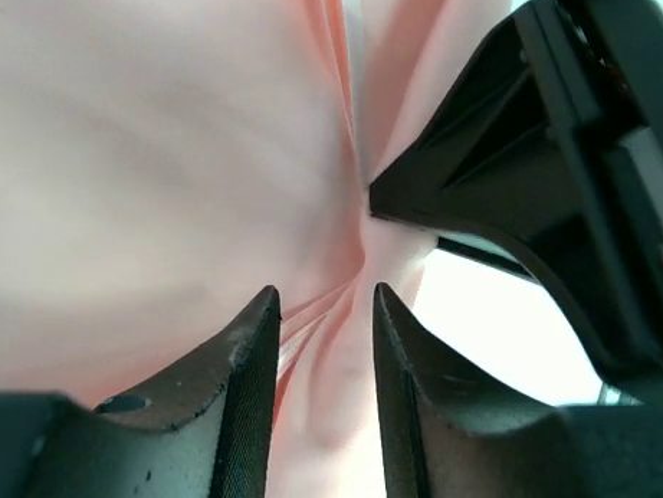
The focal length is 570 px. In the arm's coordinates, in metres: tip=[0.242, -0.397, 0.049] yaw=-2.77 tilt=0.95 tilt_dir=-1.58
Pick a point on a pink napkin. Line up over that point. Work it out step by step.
Pink napkin: at (141, 85)
Spot straight below the gripper: (264, 279)
Offset right in the image ≈ -0.039 m
Offset up in the image ≈ 0.059 m
Image right, in the arm's axes = (cos(yaw), sin(yaw)) = (cos(-2.77), sin(-2.77)) = (-0.932, -0.363)
Image up, in the arm's axes = (-sin(yaw), cos(yaw)) = (0.363, -0.932)
Move = offset right · image right + offset up · image up = -0.039 · (-0.932, -0.363) + 0.059 · (0.363, -0.932) = (0.058, -0.041) m
Target = tip + move = (0.242, -0.397) + (0.058, -0.041) = (0.300, -0.438) m
Length of the move = √(0.058² + (-0.041)²) = 0.071 m
Lined up before the move (within 0.02 m)? 0.071 ≥ 0.02, so no
